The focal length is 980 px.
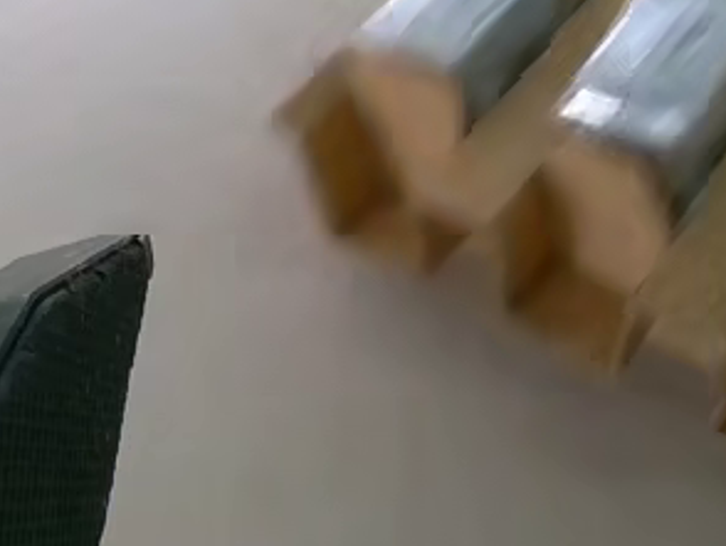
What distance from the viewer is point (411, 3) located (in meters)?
0.182

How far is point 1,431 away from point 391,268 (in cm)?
13.4

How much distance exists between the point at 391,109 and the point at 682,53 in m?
0.055

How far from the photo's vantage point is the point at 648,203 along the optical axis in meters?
0.159

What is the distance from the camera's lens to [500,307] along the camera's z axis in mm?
189

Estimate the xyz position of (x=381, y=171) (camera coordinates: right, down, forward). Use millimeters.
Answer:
(4, -22, 206)

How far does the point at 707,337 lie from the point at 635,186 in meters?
0.027

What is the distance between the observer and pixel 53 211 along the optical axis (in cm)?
21.2

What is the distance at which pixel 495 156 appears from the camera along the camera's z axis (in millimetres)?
174

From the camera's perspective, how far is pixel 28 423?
2.82 inches

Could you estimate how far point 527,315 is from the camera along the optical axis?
7.27 inches

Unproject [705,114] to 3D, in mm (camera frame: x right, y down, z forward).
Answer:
(57, -27, 160)

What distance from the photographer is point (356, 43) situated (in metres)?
0.183

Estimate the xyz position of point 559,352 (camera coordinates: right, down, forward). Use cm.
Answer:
(3.7, 1.5, 18.2)

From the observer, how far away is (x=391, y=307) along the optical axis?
0.628 ft
